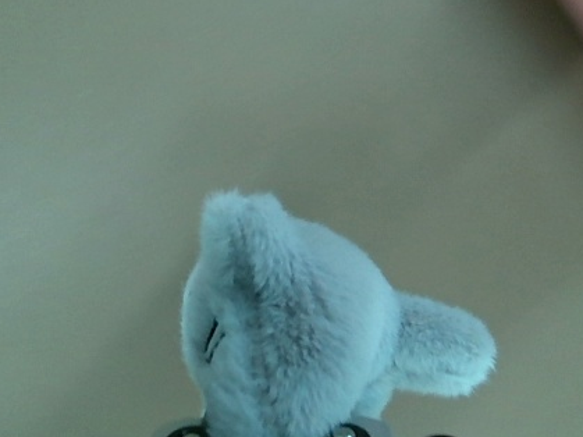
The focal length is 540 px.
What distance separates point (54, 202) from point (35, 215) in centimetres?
1.7

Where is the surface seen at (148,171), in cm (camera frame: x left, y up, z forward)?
(9.6, 3.1, 36.4)

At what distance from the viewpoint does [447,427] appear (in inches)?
16.95

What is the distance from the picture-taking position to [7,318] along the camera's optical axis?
0.402 metres

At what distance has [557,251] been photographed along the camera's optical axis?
37.8cm

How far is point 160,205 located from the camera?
372mm

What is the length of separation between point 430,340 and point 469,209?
0.237m

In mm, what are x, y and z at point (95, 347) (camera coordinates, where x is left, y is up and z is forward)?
(146, -96, 411)

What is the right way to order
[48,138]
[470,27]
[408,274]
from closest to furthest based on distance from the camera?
[470,27]
[48,138]
[408,274]

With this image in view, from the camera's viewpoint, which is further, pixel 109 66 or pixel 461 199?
pixel 461 199

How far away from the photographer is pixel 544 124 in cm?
34.7

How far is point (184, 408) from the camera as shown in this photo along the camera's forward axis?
42.8 centimetres

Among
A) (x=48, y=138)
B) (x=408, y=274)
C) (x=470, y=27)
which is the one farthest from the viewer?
(x=408, y=274)

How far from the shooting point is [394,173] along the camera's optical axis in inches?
14.22

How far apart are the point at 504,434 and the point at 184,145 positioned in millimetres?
341

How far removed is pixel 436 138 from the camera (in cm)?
35.2

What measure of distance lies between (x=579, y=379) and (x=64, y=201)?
40.8cm

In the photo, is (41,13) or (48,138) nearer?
(41,13)

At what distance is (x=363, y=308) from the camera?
13.8cm

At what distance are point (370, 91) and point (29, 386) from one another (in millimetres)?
336

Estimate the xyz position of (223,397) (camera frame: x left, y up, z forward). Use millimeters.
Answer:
(15, -41, 126)

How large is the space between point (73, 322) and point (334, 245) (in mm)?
312
